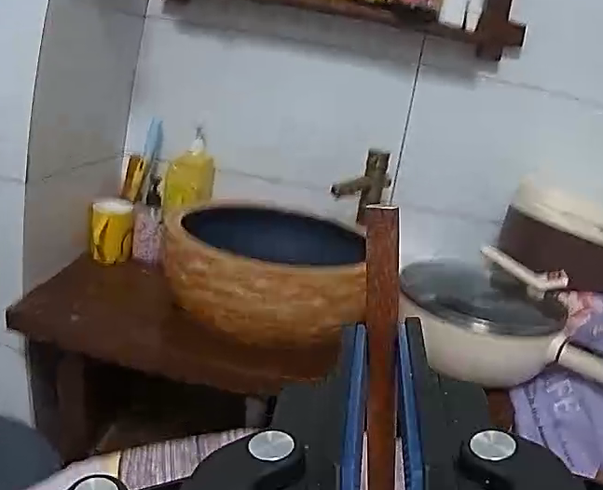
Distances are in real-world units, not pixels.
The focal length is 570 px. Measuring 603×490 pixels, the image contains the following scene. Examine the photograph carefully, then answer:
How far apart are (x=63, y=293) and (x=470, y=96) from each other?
0.862 metres

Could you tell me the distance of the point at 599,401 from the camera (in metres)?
0.741

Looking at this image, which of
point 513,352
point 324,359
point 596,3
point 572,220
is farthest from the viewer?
point 596,3

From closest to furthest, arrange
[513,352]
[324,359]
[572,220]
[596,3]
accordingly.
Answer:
[513,352], [324,359], [572,220], [596,3]

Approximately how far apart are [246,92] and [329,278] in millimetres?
515

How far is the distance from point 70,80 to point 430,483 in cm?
95.6

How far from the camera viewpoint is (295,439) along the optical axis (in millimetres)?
80

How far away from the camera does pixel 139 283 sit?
39.47 inches

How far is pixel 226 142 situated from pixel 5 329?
581 millimetres

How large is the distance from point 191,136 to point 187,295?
444 mm

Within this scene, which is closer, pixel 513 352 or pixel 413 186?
pixel 513 352

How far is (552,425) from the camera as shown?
765 millimetres

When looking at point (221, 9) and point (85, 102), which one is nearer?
point (85, 102)

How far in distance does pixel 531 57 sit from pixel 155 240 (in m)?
0.847

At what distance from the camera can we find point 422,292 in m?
0.840

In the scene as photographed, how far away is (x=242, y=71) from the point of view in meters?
1.130

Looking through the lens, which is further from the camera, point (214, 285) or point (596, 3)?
point (596, 3)

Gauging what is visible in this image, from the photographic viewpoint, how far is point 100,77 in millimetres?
990

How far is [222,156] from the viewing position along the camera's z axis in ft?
3.867

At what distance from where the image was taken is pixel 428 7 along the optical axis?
956mm

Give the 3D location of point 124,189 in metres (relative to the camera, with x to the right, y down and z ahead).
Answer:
(-0.378, -0.110, 1.172)

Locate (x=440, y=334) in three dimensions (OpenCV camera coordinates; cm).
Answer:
(19.4, 13.0, 78.9)

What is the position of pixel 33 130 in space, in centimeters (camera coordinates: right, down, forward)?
(-42.1, -16.4, 80.5)
